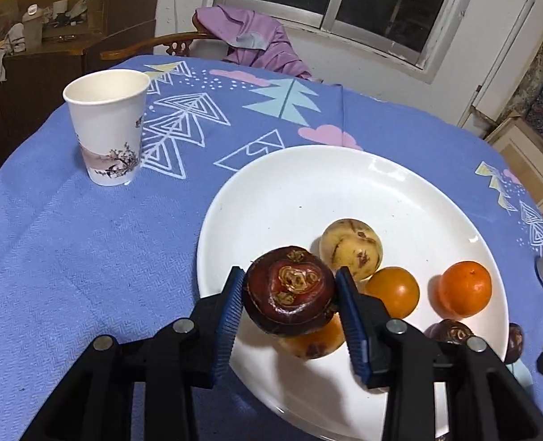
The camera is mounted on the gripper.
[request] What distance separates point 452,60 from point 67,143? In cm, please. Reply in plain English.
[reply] Measured in 3D, the distance from point 452,60 to point 67,143 is 151.7cm.
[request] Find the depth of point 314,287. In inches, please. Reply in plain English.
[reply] The range from the camera to point 314,287 is 4.3in.
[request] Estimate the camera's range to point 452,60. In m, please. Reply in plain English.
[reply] Point 452,60 lies at roughly 0.974m from the camera.
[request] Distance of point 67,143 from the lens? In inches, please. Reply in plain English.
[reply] Point 67,143 appears at a camera distance of 8.8in.
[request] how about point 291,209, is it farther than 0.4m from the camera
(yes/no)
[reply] No.
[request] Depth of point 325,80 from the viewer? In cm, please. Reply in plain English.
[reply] The distance from the camera to point 325,80 is 116.5cm.
